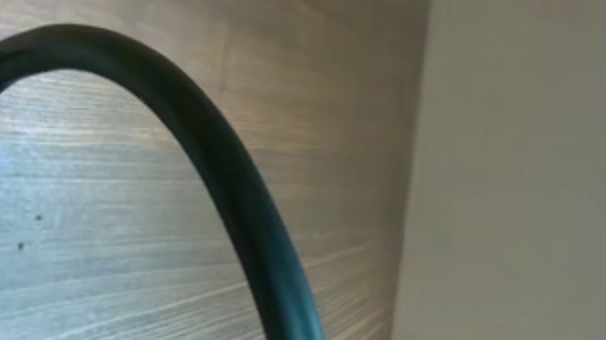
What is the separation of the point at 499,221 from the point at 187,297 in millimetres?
503

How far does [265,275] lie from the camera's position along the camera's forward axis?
0.07 meters

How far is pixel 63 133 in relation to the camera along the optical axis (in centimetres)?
38.6

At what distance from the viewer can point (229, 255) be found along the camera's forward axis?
549 mm

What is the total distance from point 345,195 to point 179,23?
329 mm

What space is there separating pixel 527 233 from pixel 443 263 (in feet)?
0.41

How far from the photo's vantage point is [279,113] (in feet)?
1.94

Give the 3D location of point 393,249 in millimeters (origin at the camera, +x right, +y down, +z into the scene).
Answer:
(126, 110, 894)

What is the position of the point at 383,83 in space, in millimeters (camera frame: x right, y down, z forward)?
(98, -105, 792)

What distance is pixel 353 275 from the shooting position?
30.92 inches

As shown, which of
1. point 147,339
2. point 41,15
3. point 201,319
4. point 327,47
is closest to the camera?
point 41,15

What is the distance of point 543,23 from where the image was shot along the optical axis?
2.738ft

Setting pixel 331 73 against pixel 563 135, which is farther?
pixel 563 135

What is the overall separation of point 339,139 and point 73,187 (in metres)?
0.36

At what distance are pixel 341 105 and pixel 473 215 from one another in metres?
0.29

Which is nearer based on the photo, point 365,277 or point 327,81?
point 327,81

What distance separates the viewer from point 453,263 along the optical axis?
892 millimetres

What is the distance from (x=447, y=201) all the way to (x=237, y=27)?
1.568ft

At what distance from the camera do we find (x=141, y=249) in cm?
45.5

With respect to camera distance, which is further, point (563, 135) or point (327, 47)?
point (563, 135)

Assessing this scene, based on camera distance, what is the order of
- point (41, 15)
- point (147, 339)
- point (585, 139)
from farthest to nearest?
1. point (585, 139)
2. point (147, 339)
3. point (41, 15)

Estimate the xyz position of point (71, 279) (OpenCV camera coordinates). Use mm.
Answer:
(-143, 68, 404)

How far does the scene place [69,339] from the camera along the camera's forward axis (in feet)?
1.34
